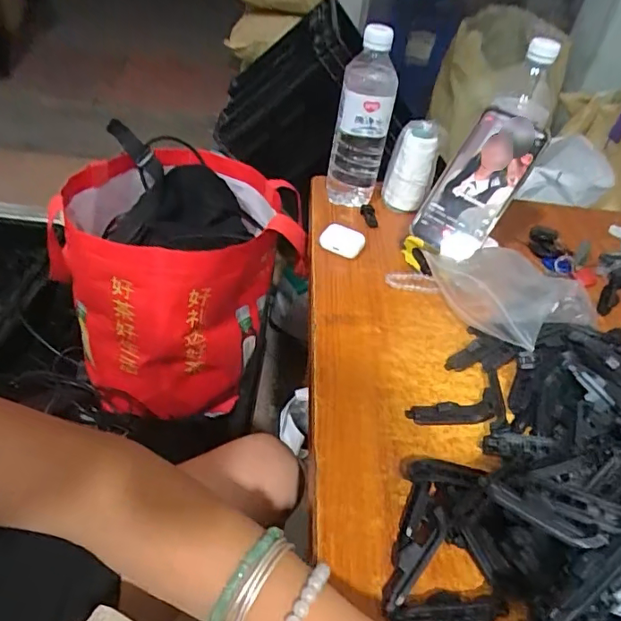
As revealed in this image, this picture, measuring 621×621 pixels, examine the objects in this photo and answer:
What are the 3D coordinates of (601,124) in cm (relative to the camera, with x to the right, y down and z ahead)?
(82.2, -52.4, 146.5)

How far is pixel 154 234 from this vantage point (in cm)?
67.7

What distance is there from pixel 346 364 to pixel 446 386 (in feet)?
0.309

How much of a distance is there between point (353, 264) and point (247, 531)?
369mm

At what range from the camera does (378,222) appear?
2.200 ft

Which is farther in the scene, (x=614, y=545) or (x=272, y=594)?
(x=614, y=545)

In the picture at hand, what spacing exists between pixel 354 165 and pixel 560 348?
32.6 cm

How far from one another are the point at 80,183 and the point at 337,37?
1.479 feet

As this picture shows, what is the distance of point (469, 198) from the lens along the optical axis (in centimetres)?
58.6

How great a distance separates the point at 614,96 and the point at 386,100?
3.878ft

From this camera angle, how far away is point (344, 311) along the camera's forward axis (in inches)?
20.91

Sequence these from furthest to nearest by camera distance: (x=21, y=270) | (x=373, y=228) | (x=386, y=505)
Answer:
1. (x=21, y=270)
2. (x=373, y=228)
3. (x=386, y=505)

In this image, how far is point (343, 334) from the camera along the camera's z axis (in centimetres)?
51.0

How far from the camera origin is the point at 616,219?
0.807 metres

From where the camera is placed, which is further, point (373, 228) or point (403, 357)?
point (373, 228)

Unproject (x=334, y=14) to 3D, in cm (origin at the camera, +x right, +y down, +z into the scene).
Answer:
(3.7, -46.3, 81.2)

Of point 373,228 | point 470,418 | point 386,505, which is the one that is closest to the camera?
point 386,505

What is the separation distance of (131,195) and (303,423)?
1.533 feet

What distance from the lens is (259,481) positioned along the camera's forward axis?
460mm

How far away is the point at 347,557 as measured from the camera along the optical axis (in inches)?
13.81

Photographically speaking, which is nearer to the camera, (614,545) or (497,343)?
(614,545)

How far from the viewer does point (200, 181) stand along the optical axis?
2.593 ft

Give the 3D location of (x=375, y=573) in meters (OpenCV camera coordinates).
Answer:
(0.043, 0.174, 0.344)
